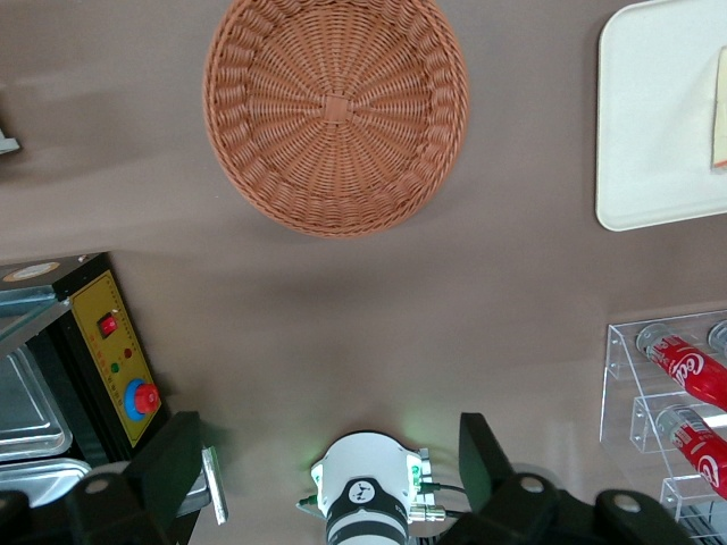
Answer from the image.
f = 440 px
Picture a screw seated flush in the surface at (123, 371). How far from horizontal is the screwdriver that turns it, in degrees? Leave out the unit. 2
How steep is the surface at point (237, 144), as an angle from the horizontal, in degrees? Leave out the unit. 56
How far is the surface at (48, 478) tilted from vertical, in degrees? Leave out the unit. 83
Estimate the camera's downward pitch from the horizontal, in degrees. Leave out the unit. 68
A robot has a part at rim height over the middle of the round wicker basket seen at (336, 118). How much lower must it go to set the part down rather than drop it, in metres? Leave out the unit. 0.04
